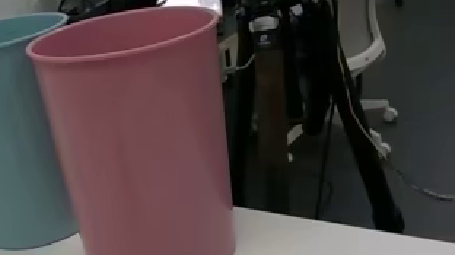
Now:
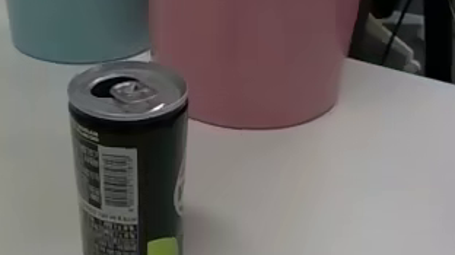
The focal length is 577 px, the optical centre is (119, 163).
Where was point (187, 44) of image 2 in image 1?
[99, 235]
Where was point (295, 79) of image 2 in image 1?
[186, 250]
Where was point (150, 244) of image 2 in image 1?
out of view
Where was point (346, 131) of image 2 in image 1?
out of view
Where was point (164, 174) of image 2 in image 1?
out of view
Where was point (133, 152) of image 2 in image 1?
out of view
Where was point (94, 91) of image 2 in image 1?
out of view
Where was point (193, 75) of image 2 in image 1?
out of view
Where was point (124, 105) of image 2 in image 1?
out of view
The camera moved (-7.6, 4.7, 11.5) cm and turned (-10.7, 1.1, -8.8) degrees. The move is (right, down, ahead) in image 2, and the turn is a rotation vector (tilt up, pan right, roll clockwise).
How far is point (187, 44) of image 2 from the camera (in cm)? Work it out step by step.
In image 1: (99, 235)
Lens distortion: small
Corrected for the turn = (99, 235) rotated by (10.7, -1.1, 8.8) degrees = (86, 123)
Disparity in x = 86 - 187 = -101 px
Pixels from centre = 86 - 119 = -33 px
Depth = (focal length * move right - pixels from centre * move ahead) / disparity = (577 * (-7.6) - (-33) * 11.5) / (-101) = (-4385.2 - (-379.5)) / (-101) = -4005.7 / (-101) = 39.7 cm
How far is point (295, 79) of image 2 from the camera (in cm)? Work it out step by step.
In image 1: (186, 250)
Lens distortion: small
Corrected for the turn = (186, 250) rotated by (10.7, -1.1, 8.8) degrees = (168, 150)
Disparity in x = 168 - 295 = -127 px
Pixels from centre = 168 - 119 = 49 px
Depth = (focal length * move right - pixels from centre * move ahead) / disparity = (577 * (-7.6) - 49 * 11.5) / (-127) = (-4385.2 - 563.5) / (-127) = -4948.7 / (-127) = 39.0 cm
